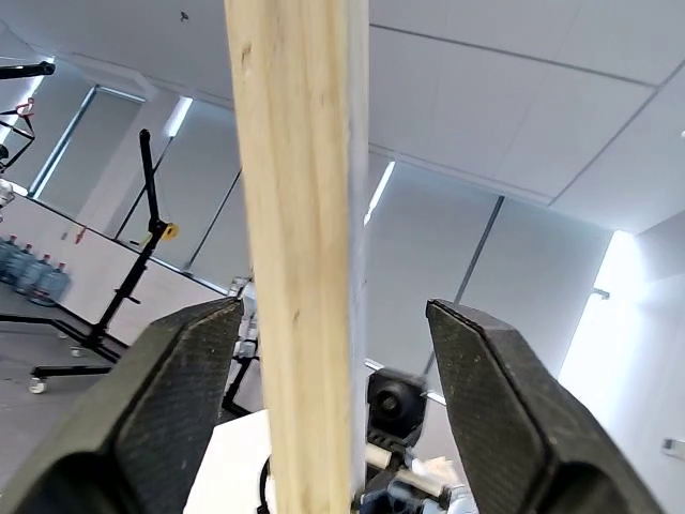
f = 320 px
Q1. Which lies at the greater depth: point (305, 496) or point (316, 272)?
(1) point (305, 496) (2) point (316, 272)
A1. 1

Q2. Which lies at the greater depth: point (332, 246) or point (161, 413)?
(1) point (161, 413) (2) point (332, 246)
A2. 2

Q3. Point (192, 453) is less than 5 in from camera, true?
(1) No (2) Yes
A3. 2

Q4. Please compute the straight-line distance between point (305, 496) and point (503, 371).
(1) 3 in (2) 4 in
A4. 2

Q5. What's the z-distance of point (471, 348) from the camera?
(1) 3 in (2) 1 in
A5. 1

